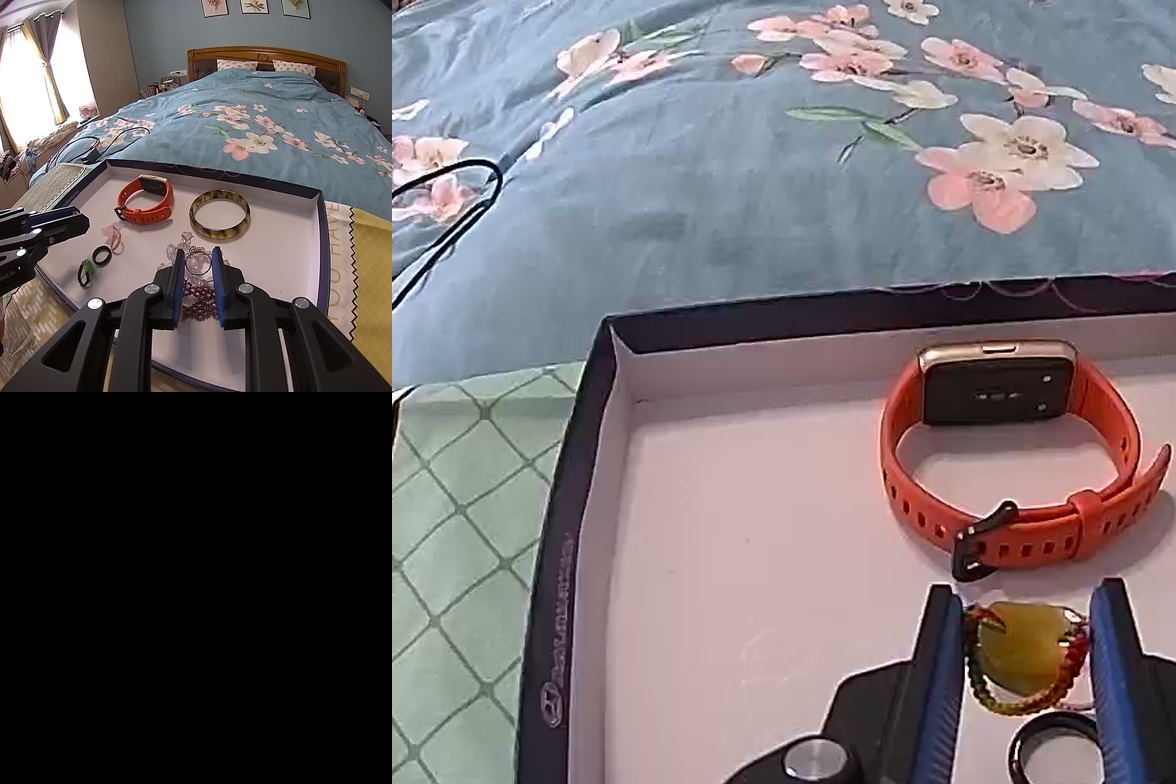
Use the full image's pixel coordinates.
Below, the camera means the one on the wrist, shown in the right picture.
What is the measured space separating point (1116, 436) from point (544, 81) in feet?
2.295

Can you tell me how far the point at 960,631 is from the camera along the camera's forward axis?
4.44 inches

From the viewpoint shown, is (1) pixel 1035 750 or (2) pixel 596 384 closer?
(1) pixel 1035 750

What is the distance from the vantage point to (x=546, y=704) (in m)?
0.141

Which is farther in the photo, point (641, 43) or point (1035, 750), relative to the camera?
point (641, 43)

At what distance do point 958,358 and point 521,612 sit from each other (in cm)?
13.1

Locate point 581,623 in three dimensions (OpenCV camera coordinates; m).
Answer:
(-0.048, 0.051, 0.172)

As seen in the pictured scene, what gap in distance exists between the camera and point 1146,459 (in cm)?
19.8

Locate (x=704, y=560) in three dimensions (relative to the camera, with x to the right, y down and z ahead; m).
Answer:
(-0.021, 0.041, 0.193)

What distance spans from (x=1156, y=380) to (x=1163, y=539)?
6.0cm

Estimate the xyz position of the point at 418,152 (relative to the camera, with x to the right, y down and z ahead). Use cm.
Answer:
(-38.5, -23.1, 71.7)

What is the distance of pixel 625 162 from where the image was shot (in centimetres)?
46.3

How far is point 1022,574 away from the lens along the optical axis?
0.177m

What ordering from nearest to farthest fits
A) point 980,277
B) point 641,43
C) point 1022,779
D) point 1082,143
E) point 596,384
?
point 1022,779
point 596,384
point 980,277
point 1082,143
point 641,43

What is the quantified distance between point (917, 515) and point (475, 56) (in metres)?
0.918

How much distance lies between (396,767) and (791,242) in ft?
1.054

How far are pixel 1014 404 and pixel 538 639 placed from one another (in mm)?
135

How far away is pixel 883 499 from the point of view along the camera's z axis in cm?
19.9

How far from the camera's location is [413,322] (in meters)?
0.408

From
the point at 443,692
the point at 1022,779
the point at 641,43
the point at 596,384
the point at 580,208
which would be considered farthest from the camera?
the point at 641,43

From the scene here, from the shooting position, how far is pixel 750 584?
186 mm

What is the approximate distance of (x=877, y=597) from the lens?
179 millimetres

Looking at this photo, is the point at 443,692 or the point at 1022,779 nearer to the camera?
the point at 1022,779
